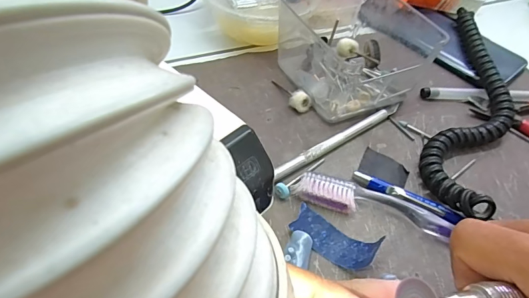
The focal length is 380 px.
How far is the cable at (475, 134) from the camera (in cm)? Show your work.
Edge pixels: (473, 13), (436, 198)
Physical span across the line of sight ≈ 15.2 cm
Apparent span = √((473 − 436)² + (198 − 13)²) = 189 px
Distance = focal length × physical span ÷ apparent span = 380 × 15.2 ÷ 189 = 30.6 cm
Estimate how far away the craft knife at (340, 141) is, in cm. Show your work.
Edge pixels: (274, 176), (398, 105)
Physical span across the line of sight ≈ 10.4 cm
Apparent span = √((398 − 274)² + (176 − 105)²) = 143 px
Distance = focal length × physical span ÷ apparent span = 380 × 10.4 ÷ 143 = 27.6 cm
